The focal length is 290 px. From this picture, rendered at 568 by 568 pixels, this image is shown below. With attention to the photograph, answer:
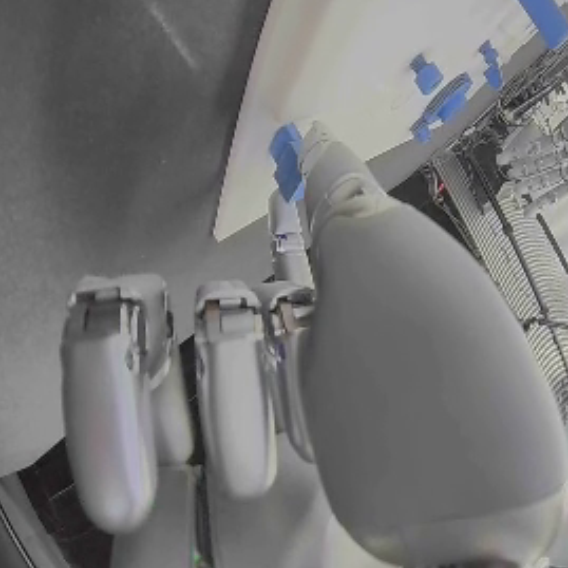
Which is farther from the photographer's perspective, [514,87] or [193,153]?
[514,87]

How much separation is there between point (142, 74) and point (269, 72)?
4.3 centimetres

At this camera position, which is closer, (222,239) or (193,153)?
(193,153)

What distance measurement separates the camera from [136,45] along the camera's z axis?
2.45 inches

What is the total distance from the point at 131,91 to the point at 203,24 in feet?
0.088

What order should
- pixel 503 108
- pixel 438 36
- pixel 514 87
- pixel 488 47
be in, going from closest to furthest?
pixel 438 36
pixel 488 47
pixel 514 87
pixel 503 108

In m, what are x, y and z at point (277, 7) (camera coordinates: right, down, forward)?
(-0.006, -0.068, 0.072)

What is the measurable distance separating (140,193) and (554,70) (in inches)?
35.18

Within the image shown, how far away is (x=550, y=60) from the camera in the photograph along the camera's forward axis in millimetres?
381

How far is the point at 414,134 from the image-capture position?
0.270m

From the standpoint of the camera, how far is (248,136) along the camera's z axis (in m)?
0.120

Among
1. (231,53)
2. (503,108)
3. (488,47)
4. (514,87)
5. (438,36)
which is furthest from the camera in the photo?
(503,108)

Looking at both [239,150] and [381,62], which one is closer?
[381,62]

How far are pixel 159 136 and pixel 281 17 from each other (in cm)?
5.5

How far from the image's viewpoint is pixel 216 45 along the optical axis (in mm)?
78

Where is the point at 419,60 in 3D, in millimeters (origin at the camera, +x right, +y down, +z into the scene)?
(62, -87, 108)

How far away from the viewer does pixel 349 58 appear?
91mm

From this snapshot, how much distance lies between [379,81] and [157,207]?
119 mm

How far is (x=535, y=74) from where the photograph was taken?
0.439m

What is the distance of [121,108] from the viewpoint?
0.251 ft

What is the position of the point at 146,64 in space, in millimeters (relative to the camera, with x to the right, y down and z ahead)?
(-43, -49, 70)

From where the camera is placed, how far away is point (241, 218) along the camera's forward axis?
19.8cm
